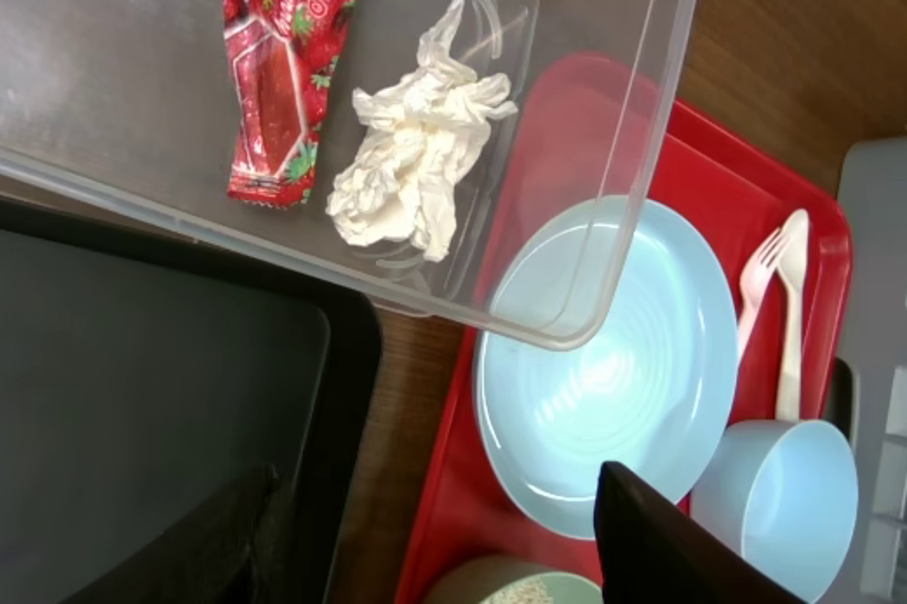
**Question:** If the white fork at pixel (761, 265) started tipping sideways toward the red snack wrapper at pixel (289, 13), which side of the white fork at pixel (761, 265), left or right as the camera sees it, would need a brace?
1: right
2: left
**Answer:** 2: left

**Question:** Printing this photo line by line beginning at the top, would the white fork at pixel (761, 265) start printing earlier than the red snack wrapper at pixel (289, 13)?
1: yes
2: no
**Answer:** 2: no

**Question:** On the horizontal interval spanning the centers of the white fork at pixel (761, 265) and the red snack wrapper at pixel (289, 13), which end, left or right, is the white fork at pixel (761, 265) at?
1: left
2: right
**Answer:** 2: right

